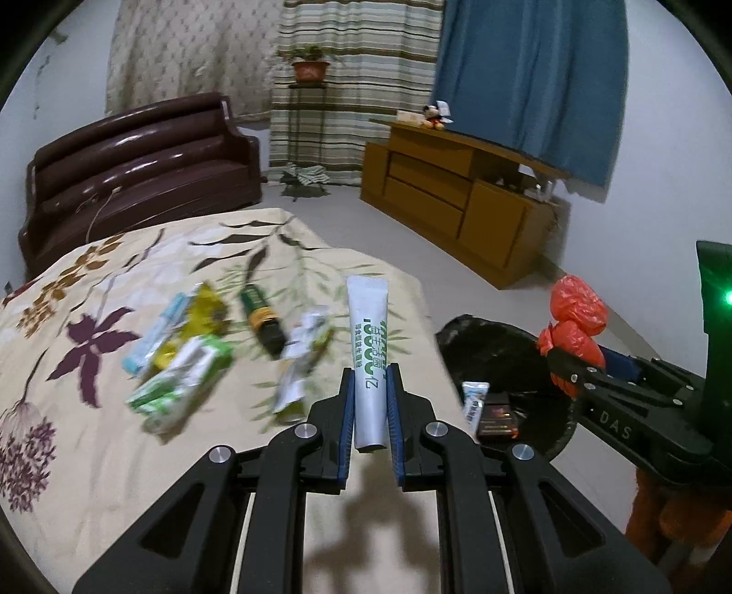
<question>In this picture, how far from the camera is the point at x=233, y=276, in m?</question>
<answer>0.27 metres</answer>
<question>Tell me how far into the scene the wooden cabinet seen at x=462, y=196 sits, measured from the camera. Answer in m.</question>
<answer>1.38 metres</answer>
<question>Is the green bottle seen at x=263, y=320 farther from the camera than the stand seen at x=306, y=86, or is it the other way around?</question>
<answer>the stand</answer>
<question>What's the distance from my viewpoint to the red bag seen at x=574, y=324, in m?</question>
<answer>0.16 metres</answer>
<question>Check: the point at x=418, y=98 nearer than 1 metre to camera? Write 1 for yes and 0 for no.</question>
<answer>0</answer>
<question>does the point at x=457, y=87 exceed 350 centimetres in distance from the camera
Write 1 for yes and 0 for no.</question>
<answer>0</answer>
